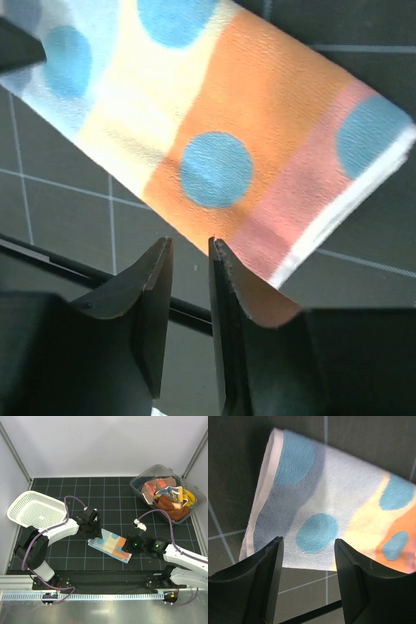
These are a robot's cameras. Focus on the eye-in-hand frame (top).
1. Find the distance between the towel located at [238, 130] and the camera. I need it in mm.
182
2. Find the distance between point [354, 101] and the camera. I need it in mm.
154
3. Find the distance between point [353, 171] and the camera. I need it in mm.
160
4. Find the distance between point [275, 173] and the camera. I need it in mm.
179
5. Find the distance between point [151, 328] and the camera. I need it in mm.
82
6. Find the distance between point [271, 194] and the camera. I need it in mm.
184
